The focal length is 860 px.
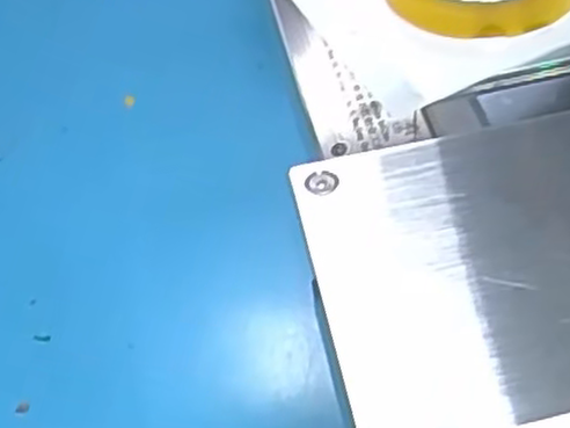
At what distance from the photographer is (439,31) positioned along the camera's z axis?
1.321 feet

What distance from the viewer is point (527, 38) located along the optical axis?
0.40 meters

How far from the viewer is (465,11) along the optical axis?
39.4 cm

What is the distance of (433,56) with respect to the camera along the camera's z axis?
0.42 metres

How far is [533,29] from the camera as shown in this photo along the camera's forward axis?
394mm

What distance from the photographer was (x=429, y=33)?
0.41 meters

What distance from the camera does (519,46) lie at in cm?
40.1

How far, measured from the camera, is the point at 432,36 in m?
0.41
